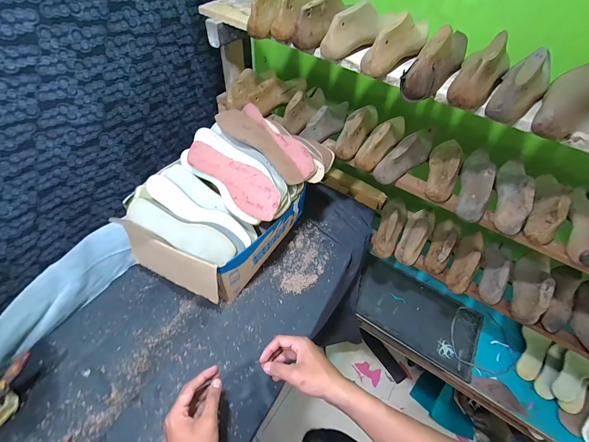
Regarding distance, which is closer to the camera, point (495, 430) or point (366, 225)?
point (366, 225)

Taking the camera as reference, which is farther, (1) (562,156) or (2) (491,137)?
(2) (491,137)

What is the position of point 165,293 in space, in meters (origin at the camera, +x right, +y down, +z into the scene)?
(-0.321, 0.181, 0.685)

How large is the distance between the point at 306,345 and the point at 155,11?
782mm

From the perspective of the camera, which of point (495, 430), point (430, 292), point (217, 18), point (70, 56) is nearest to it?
point (70, 56)

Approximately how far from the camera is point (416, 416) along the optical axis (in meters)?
1.299

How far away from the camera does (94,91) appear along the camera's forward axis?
59.9cm

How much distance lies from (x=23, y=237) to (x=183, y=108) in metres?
0.512

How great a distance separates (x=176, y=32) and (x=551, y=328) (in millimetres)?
1200

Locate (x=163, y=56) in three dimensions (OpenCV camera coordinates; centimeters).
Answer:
(-33.2, -41.7, 70.0)

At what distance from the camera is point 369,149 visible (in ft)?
2.069

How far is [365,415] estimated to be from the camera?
0.392m

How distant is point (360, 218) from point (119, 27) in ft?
2.481

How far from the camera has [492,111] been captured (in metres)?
0.450

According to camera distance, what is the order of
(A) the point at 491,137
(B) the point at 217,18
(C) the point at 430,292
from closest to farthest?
(B) the point at 217,18, (A) the point at 491,137, (C) the point at 430,292

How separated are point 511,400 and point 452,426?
57.7 centimetres

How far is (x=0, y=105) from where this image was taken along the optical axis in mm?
500

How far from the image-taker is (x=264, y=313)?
655 millimetres

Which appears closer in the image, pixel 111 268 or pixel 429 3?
pixel 429 3

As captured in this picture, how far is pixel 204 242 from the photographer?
0.579 m

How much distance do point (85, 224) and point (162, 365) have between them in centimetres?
45.9

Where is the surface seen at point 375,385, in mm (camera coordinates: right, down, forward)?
(401, 809, 1359)

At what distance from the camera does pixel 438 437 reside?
371 mm
